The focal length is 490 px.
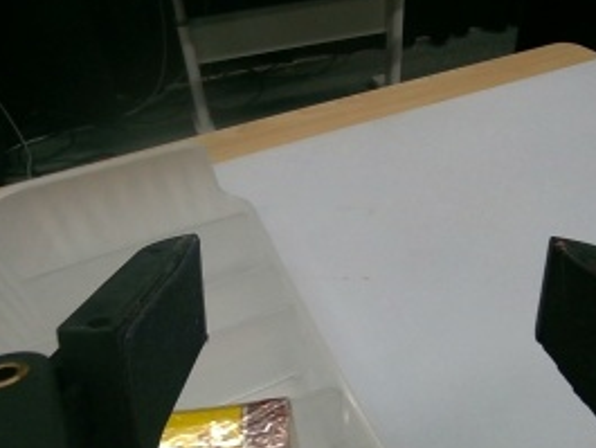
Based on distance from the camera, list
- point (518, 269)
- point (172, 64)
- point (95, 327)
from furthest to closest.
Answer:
point (172, 64) > point (518, 269) > point (95, 327)

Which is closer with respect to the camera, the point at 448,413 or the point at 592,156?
the point at 448,413

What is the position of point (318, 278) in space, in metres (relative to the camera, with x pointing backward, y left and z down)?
(-0.327, -0.014, 0.036)

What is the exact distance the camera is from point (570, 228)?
34.3cm

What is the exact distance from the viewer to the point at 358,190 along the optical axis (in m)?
0.395

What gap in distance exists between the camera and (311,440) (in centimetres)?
24.5

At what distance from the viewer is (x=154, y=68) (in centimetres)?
171.0

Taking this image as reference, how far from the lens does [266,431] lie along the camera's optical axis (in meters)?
0.124

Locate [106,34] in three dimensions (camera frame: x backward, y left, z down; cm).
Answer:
(-159.9, 60.5, -59.9)

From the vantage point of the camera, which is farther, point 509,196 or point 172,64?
point 172,64

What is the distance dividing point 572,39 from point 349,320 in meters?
1.191

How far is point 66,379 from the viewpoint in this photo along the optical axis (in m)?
0.068

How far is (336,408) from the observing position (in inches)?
9.43

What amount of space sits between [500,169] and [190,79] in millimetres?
1306

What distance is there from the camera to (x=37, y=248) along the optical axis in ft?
0.953

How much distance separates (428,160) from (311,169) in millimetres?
101

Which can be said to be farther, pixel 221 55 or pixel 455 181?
pixel 221 55

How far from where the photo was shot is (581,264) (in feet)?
0.271

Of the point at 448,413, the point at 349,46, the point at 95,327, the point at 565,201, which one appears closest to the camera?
the point at 95,327

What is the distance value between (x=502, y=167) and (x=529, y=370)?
0.196 m

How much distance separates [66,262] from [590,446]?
0.307 m

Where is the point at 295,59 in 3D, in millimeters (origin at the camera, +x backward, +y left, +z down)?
(-2000, 6, -663)

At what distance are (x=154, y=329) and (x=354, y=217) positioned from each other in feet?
0.992
